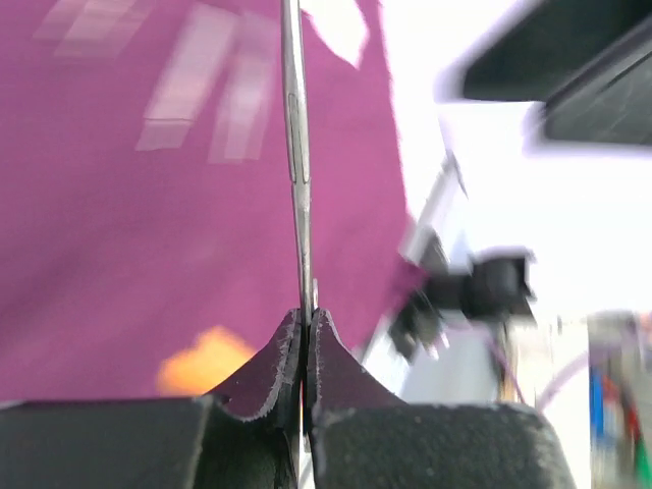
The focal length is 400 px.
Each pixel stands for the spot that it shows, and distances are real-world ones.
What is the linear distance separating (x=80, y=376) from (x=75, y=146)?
114 mm

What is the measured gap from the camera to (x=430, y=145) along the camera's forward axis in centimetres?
63.5

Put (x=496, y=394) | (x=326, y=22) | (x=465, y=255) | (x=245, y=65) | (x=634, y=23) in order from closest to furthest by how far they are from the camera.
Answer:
(x=634, y=23), (x=245, y=65), (x=326, y=22), (x=465, y=255), (x=496, y=394)

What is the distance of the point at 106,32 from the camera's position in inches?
8.31

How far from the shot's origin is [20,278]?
175 millimetres

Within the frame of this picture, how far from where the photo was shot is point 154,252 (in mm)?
229

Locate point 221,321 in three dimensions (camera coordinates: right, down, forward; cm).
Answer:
(-7.5, 5.0, 26.8)

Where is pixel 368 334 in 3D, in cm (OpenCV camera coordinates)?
(3.9, 9.5, 43.5)

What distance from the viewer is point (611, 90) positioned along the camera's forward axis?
0.342ft

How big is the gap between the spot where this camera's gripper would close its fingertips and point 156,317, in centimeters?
12.5

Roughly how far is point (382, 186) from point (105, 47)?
1.066 ft

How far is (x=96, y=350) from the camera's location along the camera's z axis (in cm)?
20.1

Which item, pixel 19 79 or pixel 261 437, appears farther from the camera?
pixel 19 79

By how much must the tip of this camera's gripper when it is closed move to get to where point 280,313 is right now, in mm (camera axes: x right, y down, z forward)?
(-33, 28, 168)

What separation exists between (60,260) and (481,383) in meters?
0.836

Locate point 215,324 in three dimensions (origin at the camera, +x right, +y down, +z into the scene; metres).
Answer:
(-0.078, 0.051, 0.264)

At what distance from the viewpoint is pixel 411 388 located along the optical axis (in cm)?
52.7

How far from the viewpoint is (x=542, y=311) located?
448 mm

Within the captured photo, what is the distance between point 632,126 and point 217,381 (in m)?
0.251

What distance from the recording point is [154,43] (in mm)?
234

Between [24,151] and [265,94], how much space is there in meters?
0.178

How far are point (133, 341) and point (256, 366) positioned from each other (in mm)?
158

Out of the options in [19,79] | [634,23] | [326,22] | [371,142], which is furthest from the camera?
[371,142]

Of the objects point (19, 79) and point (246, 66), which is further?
point (246, 66)

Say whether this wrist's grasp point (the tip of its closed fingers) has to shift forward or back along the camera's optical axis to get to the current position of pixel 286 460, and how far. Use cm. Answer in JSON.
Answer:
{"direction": "back", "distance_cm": 8.6}

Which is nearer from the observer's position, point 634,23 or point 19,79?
point 634,23

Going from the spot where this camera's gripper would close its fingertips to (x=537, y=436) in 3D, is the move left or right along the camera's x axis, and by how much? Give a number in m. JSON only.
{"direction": "right", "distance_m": 0.025}
